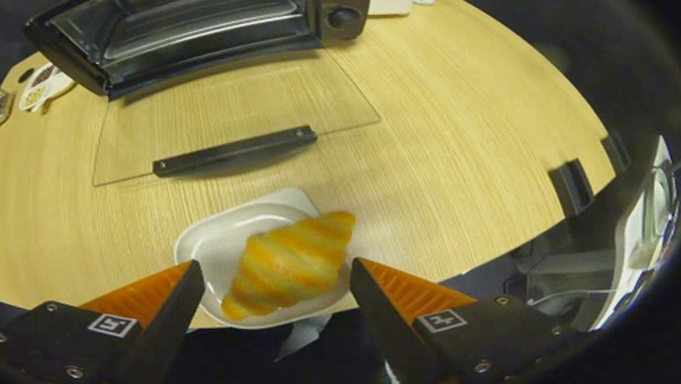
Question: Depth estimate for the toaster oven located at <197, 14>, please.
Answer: Roughly 24.9 cm.

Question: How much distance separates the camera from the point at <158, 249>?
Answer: Roughly 23.6 cm.

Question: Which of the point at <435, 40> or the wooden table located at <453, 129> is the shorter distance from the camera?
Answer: The wooden table located at <453, 129>.

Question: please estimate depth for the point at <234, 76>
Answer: Roughly 30.8 cm.

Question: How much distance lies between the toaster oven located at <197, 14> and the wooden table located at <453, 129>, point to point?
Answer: Roughly 33.8 cm.

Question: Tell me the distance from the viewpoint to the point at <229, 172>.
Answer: Roughly 26.5 cm.

